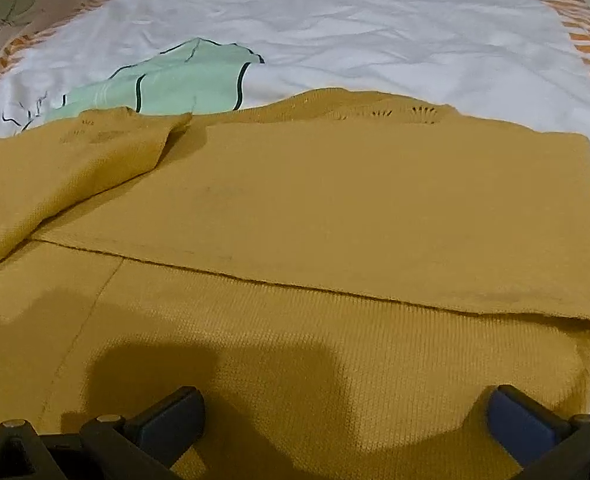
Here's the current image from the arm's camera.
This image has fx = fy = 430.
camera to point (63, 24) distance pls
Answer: Estimated at 624 millimeters.
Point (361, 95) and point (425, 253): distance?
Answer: The distance is about 132 millimeters.
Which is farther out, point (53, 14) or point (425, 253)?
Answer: Point (53, 14) sits farther back.
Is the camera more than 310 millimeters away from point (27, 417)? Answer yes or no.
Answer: no
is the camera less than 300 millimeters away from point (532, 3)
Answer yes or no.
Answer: no
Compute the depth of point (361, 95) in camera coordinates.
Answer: Approximately 252 millimeters.
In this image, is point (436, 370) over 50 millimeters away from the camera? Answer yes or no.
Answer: yes
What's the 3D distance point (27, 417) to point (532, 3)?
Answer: Best guess: 549 millimeters.
